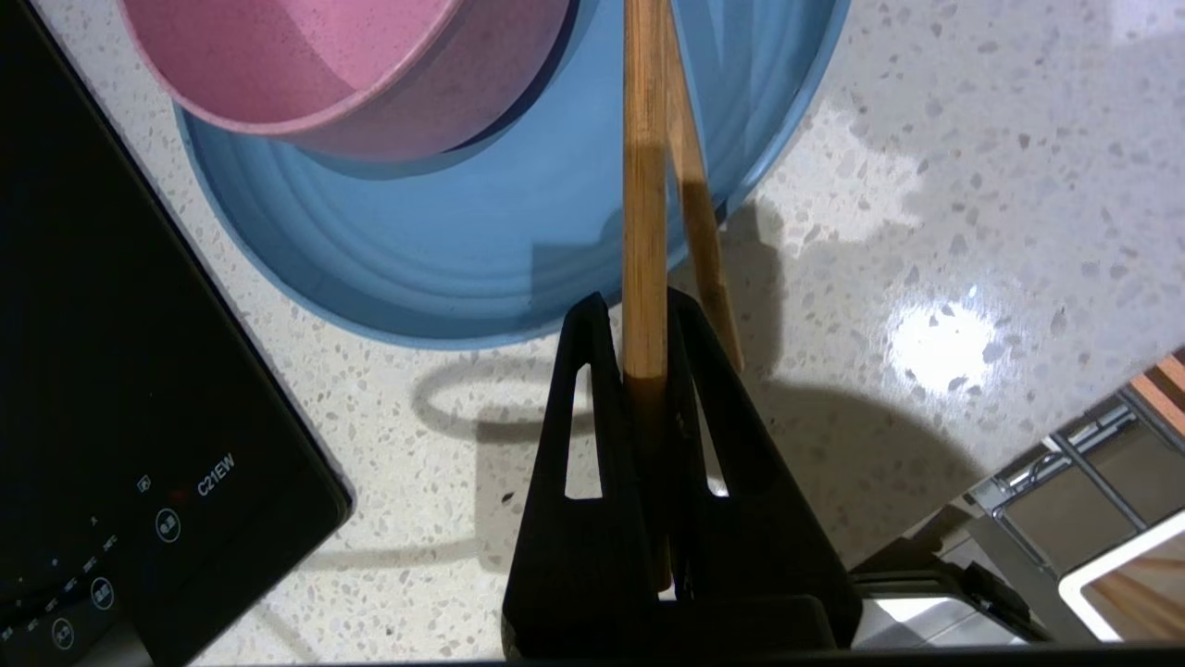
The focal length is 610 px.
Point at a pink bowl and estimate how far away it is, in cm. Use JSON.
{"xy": [413, 91], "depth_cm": 13.7}
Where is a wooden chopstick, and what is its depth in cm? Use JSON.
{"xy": [697, 200], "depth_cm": 14.8}
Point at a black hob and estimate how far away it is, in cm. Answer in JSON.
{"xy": [174, 497], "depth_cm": 22.2}
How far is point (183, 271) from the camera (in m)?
0.22
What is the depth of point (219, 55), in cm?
17.1
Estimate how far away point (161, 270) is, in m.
0.23
